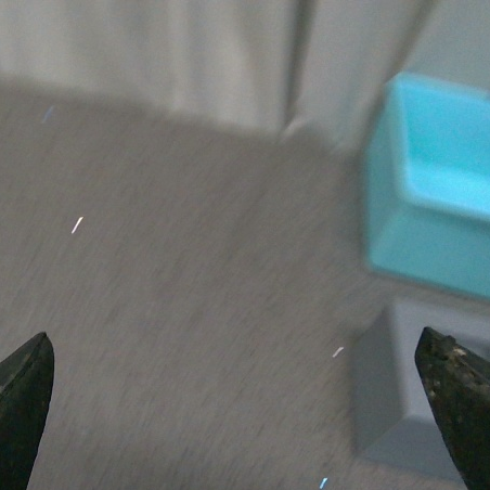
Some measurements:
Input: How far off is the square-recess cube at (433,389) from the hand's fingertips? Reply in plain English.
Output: 4.5 centimeters from the fingertips.
